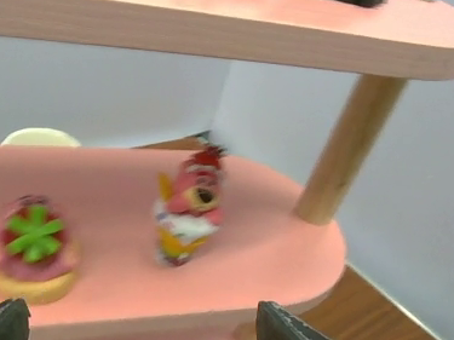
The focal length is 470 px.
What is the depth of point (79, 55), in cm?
65.0
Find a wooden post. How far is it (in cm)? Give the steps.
Position in the image: (373, 97)
Edges: (329, 137), (366, 155)
Size in pixels = √((366 − 329)² + (155 − 137)²) = 41 px
Physical size ≈ 2.8 cm
Depth = focal length × physical size ÷ size in pixels = 470 × 2.8 ÷ 41 = 32.1 cm
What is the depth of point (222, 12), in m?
0.165
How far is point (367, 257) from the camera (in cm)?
70.6
